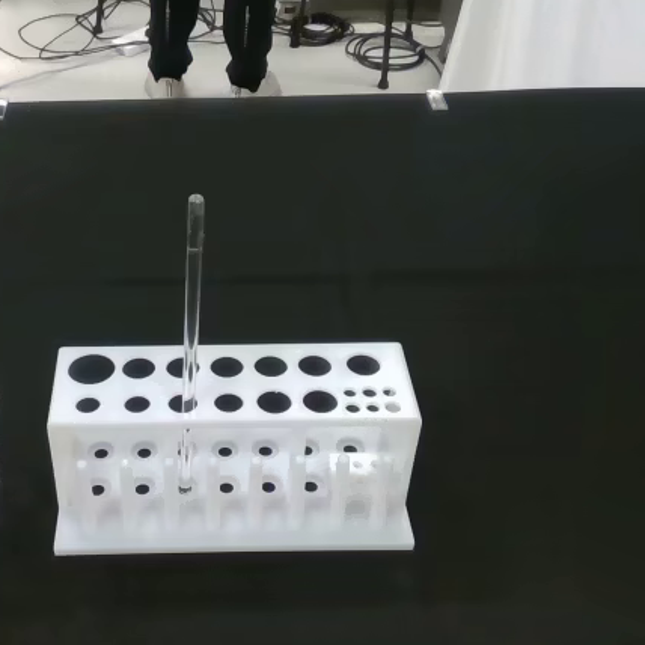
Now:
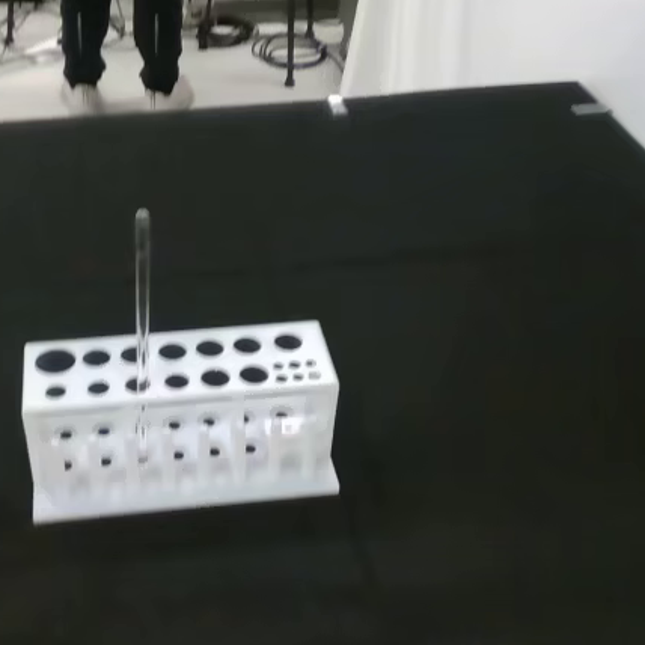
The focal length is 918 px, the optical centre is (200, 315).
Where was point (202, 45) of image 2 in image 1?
[294, 43]
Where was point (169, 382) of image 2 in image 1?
[220, 402]
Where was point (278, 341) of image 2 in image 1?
[351, 363]
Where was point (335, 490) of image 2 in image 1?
[409, 545]
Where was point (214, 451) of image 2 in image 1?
[268, 486]
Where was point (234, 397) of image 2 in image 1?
[295, 424]
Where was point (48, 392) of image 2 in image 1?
[80, 404]
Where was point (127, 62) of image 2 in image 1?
[214, 57]
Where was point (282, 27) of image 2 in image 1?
[379, 27]
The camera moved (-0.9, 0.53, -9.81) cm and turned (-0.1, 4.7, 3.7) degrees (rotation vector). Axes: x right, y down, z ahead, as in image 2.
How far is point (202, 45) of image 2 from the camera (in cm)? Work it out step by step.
Same point in image 1: (294, 43)
Lens distortion: small
Without the rotation = (294, 43) rotated by (0.1, -4.7, -3.7) degrees = (201, 39)
Disparity in y = 39 - 45 = -6 px, too small to triangulate
Depth ~ 291.9 cm
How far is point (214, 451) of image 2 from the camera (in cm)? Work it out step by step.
Same point in image 1: (268, 486)
Lens distortion: small
Without the rotation = (268, 486) rotated by (0.1, -4.7, -3.7) degrees = (203, 481)
Disparity in y = 481 - 451 = 30 px
Pixels from centre = 481 - 315 = 166 px
Depth = (focal length * move down - pixels from centre * move ahead) / disparity = (918 * 0.53 - 166 * (-9.81)) / 30 = (486.54 - (-1628.46)) / 30 = 2115 / 30 = 70.5 cm
